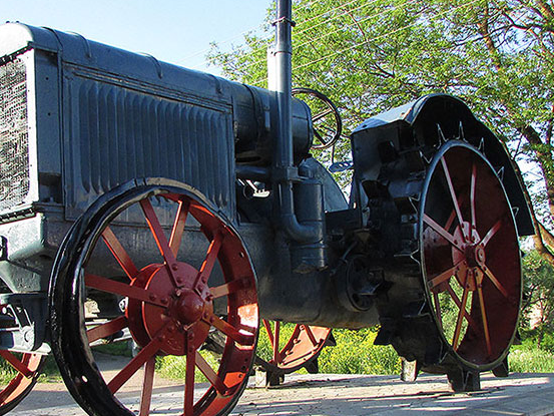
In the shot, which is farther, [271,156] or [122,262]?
[271,156]

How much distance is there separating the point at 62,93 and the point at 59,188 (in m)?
0.40

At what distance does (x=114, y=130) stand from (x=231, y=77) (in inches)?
536

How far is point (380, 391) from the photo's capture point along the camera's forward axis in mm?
5159

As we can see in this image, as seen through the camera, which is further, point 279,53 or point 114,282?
point 279,53

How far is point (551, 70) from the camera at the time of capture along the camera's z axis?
563 inches

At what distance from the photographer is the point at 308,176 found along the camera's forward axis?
423cm

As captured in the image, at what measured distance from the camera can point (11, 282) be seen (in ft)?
10.6

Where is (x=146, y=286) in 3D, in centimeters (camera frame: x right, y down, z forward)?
(-49, 29, 291)

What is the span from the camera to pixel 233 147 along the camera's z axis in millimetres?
4008

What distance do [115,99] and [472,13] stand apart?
506 inches

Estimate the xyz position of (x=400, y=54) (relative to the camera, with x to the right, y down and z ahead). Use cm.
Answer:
(232, -289, 1494)

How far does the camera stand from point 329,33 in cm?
1564

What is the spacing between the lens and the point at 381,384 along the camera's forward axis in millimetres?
5630

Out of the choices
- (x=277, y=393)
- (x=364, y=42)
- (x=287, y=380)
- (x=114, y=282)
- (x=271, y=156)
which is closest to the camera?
(x=114, y=282)

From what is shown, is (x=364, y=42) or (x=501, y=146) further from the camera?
(x=364, y=42)

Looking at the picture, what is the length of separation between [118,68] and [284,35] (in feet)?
3.79

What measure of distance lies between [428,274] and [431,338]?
15.6 inches

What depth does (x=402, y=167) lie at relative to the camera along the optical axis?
473 cm

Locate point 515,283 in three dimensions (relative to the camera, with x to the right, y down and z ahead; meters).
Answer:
(1.66, 0.53, 5.50)

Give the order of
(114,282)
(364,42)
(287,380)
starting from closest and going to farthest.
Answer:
(114,282) → (287,380) → (364,42)

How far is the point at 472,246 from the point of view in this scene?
194 inches

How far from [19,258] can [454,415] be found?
7.33 ft
